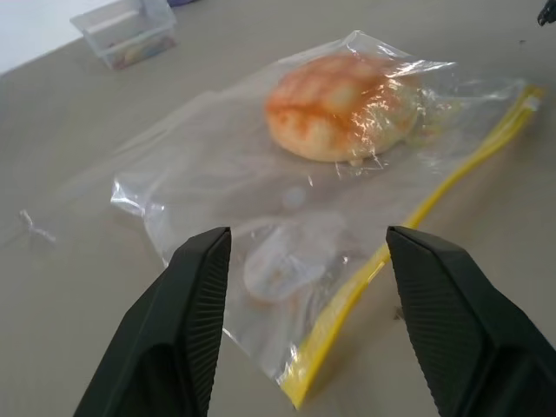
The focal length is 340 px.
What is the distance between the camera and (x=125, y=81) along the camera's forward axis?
376 mm

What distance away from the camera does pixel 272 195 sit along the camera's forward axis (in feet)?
0.654

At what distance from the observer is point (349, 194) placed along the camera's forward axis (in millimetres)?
186

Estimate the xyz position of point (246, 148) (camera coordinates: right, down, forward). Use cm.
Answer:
(-2.1, -4.1, 23.0)

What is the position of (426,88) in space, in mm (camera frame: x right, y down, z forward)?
(97, -79, 222)

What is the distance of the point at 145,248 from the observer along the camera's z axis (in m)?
0.185

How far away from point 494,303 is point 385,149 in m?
0.146

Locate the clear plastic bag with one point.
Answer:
(227, 200)

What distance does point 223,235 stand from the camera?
0.309ft

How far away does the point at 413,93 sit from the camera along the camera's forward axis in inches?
8.13

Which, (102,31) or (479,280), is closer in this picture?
(479,280)

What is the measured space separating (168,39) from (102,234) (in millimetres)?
328

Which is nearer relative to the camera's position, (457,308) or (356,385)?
(457,308)

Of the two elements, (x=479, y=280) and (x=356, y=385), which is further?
(x=356, y=385)

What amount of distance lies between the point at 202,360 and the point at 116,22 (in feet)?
1.744

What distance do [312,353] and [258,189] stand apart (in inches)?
4.22

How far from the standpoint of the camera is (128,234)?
19.2 centimetres

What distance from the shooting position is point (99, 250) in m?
0.189
